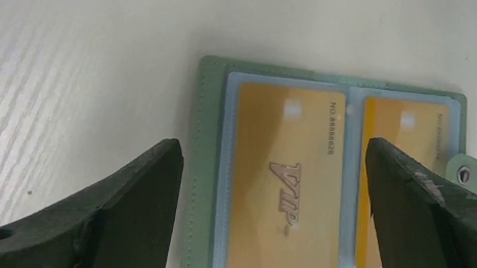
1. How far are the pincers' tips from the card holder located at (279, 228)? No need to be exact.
6 centimeters
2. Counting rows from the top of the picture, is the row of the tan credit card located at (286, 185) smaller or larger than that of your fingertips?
larger
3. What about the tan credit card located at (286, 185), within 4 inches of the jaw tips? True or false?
true
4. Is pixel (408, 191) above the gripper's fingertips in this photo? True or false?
false
